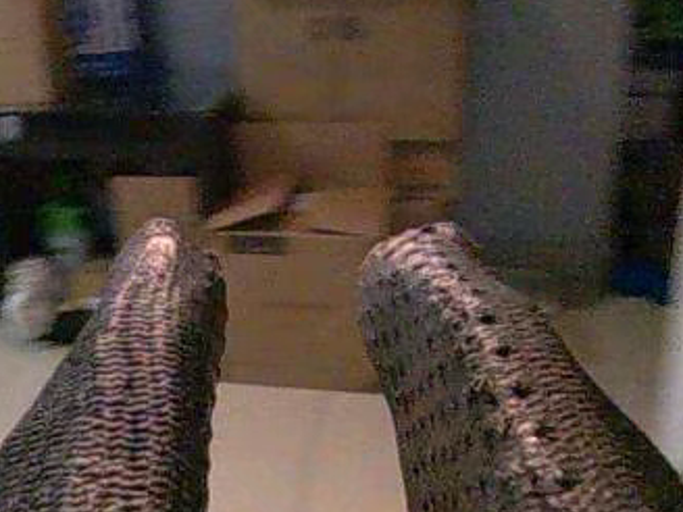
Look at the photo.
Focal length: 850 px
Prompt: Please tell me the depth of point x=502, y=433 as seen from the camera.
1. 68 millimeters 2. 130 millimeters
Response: 1

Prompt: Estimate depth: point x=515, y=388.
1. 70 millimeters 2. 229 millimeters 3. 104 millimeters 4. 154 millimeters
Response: 1

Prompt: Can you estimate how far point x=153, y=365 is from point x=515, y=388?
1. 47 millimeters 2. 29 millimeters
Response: 2

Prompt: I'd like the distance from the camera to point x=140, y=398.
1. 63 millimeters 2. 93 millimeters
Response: 1

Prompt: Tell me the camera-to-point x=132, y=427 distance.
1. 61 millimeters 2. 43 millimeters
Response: 1

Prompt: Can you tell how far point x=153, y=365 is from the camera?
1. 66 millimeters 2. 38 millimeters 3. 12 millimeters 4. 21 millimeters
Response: 1

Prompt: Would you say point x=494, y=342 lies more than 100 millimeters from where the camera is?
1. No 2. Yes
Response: 1

